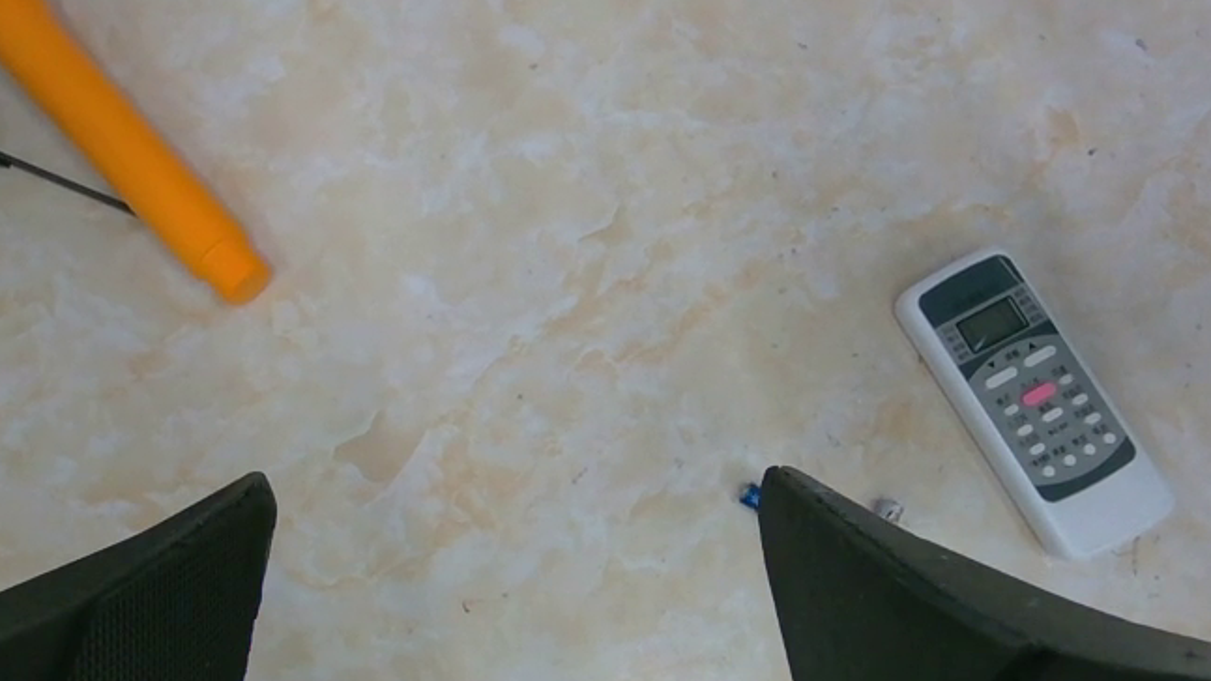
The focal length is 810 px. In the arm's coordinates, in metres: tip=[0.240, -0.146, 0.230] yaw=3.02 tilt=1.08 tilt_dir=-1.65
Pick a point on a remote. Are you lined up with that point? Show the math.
Remote: at (1039, 412)
Spot straight below the gripper: (555, 528)
Error right in the picture ~ 0.204 m
Error up in the picture ~ 0.048 m
Picture right, in the arm's axes = (cos(yaw), sin(yaw)) = (cos(3.02), sin(3.02)) = (-0.993, 0.121)
Picture up, in the arm's axes = (-sin(yaw), cos(yaw)) = (-0.121, -0.993)
Move = error right * picture right + error up * picture up = 0.204 * (-0.993, 0.121) + 0.048 * (-0.121, -0.993) = (-0.208, -0.023) m
New position = tip + move = (0.240, -0.146) + (-0.208, -0.023) = (0.032, -0.169) m
Length of the move = sqrt((-0.208)**2 + (-0.023)**2) = 0.209 m
Lined up (within 0.02 m)? 0.209 >= 0.02, so no
